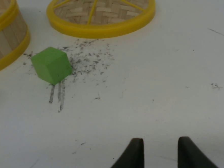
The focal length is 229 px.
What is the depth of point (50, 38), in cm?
37.2
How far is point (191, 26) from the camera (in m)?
0.39
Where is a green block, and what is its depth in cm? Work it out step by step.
Pixel: (51, 64)
Endpoints: (43, 50), (61, 81)
Size in the image = √((61 - 43)² + (81 - 50)²) = 36 px
Physical size ≈ 4.3 cm
Depth = focal length · physical size / size in the image = 229 · 4.3 / 36 = 27.4 cm
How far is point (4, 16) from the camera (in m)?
0.30
